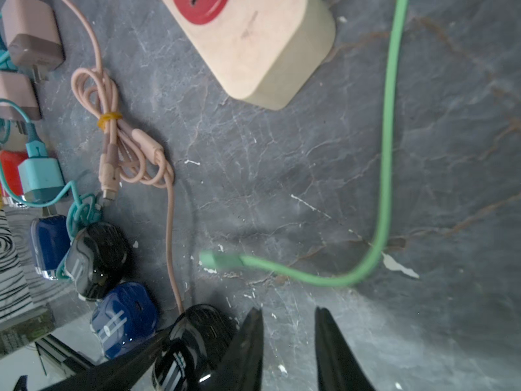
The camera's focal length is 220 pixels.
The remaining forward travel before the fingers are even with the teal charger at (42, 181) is 158 millimetres.
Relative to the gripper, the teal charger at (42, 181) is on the left.
